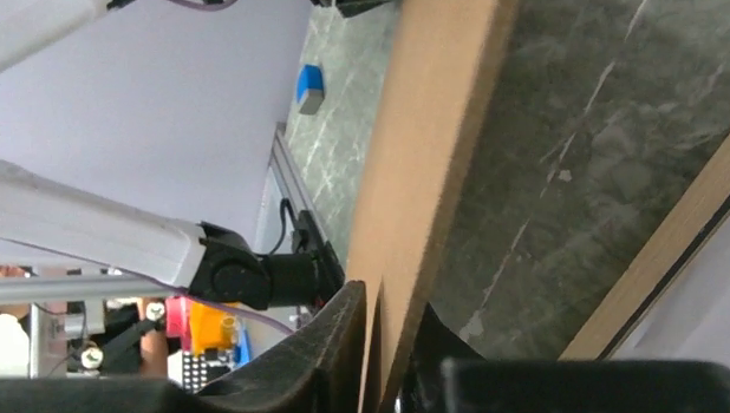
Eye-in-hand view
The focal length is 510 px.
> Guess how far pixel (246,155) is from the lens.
approx. 82.9 centimetres
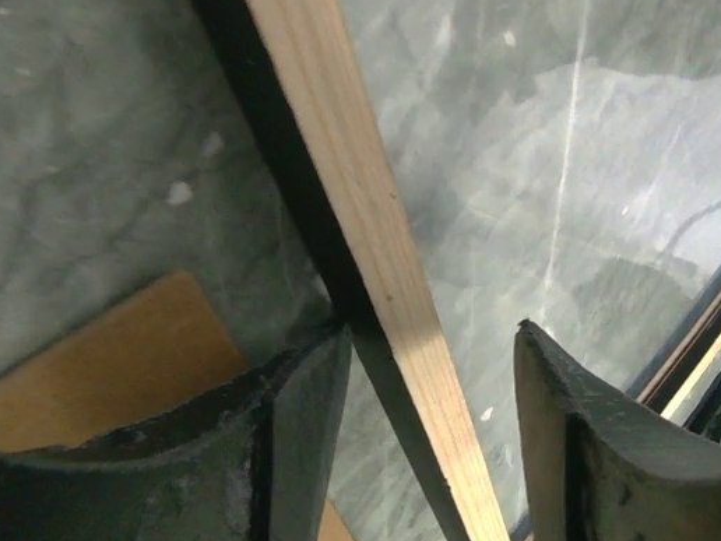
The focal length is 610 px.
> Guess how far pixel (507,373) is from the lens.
approx. 21.7 centimetres
